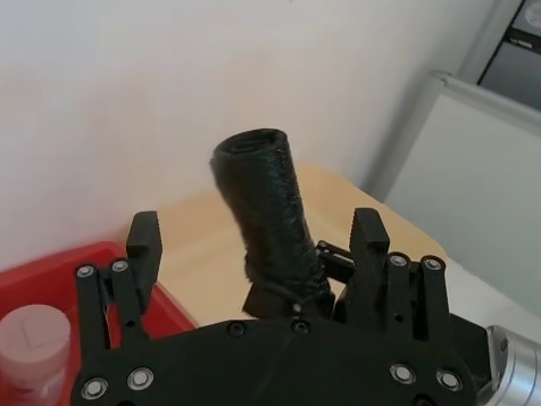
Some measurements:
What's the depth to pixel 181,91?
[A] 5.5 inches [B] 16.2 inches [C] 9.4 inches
B

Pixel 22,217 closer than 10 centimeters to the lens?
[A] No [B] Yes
A

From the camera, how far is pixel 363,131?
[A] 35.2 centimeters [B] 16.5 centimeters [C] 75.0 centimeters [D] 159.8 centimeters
C

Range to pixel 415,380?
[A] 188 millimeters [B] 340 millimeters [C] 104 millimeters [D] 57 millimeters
C

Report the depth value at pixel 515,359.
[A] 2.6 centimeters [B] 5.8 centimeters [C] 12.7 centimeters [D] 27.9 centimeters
D

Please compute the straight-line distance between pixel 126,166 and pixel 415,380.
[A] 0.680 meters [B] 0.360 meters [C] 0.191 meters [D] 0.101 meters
B

